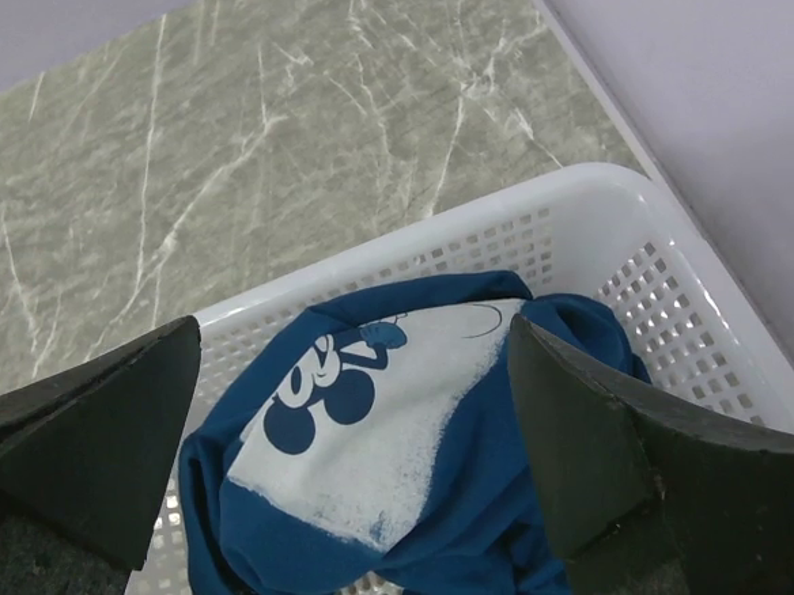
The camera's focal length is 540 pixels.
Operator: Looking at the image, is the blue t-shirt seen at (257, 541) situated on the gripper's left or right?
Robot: left
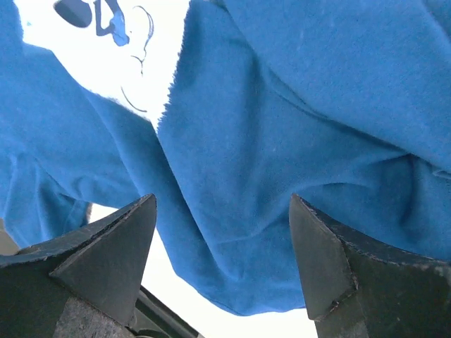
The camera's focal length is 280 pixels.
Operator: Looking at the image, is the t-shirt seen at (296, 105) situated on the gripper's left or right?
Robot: right
